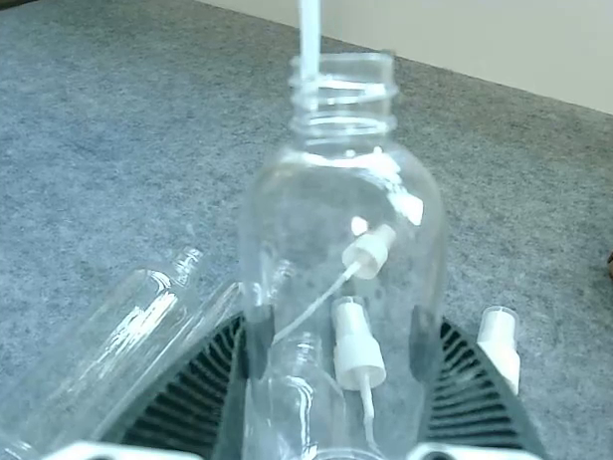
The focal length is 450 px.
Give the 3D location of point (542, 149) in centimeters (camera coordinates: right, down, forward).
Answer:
(18.3, -6.2, 34.2)

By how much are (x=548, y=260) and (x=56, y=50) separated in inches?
19.45

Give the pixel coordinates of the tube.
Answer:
[307,31]

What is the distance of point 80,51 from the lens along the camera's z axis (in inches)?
18.44

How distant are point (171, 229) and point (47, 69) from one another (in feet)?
0.904

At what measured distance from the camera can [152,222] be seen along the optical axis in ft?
0.936

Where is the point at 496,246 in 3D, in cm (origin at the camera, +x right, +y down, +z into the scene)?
(11.5, 1.0, 26.9)

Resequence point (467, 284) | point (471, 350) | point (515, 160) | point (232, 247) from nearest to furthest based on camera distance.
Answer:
point (471, 350) < point (467, 284) < point (232, 247) < point (515, 160)

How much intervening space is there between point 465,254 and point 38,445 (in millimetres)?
231

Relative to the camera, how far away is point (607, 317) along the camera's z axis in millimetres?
232

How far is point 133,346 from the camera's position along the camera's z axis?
0.222 m

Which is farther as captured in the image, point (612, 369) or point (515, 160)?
point (515, 160)

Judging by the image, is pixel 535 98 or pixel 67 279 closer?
pixel 67 279

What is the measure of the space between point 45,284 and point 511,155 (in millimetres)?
322

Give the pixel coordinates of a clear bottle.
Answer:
(340, 241)

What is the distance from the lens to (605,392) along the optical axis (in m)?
0.202

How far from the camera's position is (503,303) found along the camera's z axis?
23.9cm

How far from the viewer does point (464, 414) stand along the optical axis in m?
0.088

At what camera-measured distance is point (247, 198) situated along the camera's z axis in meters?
0.301
